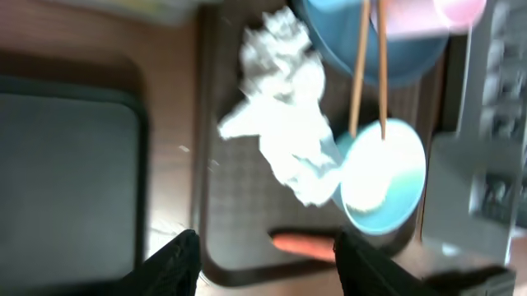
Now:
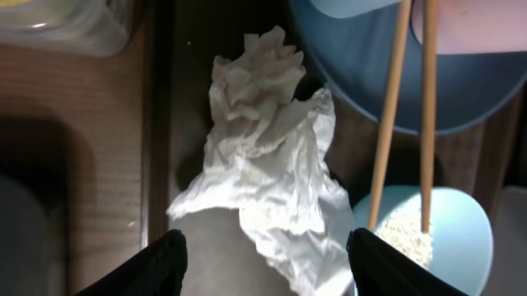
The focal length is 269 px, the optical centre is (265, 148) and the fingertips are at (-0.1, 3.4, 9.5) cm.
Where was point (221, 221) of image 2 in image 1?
[246, 148]
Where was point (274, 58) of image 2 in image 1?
[287, 28]
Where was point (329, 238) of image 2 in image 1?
[323, 153]
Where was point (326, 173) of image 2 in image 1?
[320, 111]
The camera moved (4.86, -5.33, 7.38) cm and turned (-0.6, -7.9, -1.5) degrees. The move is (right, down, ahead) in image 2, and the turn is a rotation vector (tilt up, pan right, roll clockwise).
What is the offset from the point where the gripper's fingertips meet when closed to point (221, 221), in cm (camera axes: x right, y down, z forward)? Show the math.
In image 1: (246, 148)
Lens distortion: small
Without the rotation = (246, 148) rotated by (0.6, 7.9, 1.5) degrees = (283, 145)
Shift in y = 145 − 221 = -76 px
Pixels from centre = 145 − 148 = -3 px
Depth = (focal length × move down − pixels from centre × move ahead) ÷ shift = (269 × (-5.33) − (-3) × 7.38) ÷ (-76) = (-1433.77 − (-22.14)) ÷ (-76) = -1411.63 ÷ (-76) = 18.6 cm
Right of the camera = (x − centre x) × depth ÷ focal length = (221 − 265) × 18.6 ÷ 269 = -3.0 cm
Down from the camera = (y − centre y) × depth ÷ focal length = (221 − 148) × 18.6 ÷ 269 = 5.0 cm
Offset = (right, down, depth) − fingertips = (-3.0, 5.0, 18.6) − (-0.1, 3.4, 9.5) = (-2.9, 1.6, 9.1) cm
Between the fingers? no
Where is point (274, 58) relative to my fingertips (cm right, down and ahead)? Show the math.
In image 1: (287, 28)
Lens distortion: small
Without the rotation = (287, 28) rotated by (0.6, 7.9, 1.5) degrees = (328, 23)
Shift in x = 328 − 274 = 54 px
Pixels from centre = 328 − 265 = 63 px
Depth = (focal length × move right − pixels from centre × move ahead) ÷ shift = (269 × 4.86 − 63 × 7.38) ÷ 54 = (1307.34 − 464.94) ÷ 54 = 842.4 ÷ 54 = 15.6 cm
Right of the camera = (x − centre x) × depth ÷ focal length = (274 − 265) × 15.6 ÷ 269 = 0.5 cm
Down from the camera = (y − centre y) × depth ÷ focal length = (58 − 148) × 15.6 ÷ 269 = -5.2 cm
Offset = (right, down, depth) − fingertips = (0.5, -5.2, 15.6) − (-0.1, 3.4, 9.5) = (0.6, -8.6, 6.1) cm
Between the fingers? no
